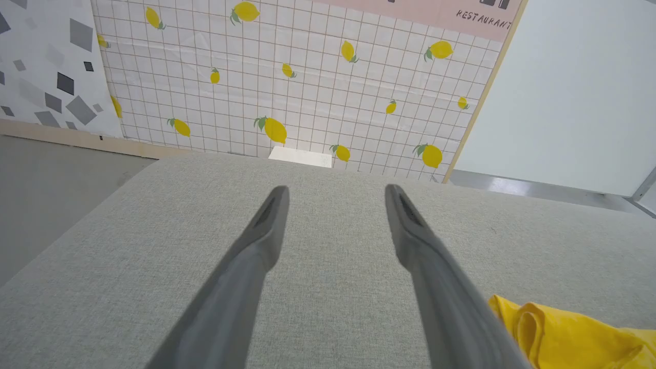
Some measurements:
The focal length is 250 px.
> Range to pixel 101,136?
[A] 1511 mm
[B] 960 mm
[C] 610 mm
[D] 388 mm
B
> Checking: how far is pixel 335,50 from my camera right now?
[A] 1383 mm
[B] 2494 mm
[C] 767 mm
C
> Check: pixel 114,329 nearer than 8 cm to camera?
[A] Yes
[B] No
B
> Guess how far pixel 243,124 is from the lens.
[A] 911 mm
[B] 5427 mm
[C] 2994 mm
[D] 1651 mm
A
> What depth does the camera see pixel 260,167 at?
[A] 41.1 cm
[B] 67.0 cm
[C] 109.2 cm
A
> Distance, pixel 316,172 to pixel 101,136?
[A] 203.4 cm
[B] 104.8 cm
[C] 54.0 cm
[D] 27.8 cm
B
